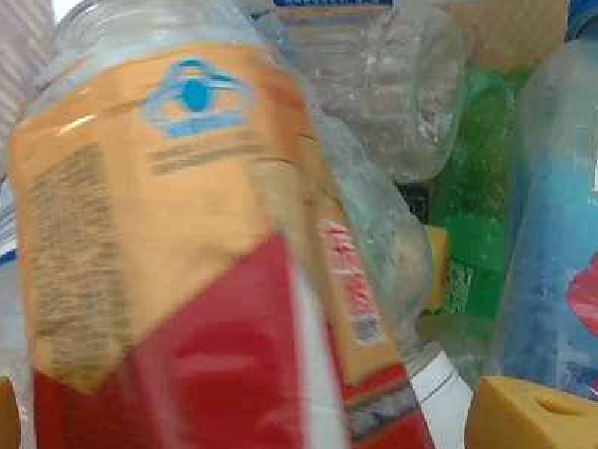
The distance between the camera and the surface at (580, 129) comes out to 6.2 inches.
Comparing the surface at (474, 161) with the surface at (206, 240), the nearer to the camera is the surface at (206, 240).
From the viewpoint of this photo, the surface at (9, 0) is 7.1 inches away.
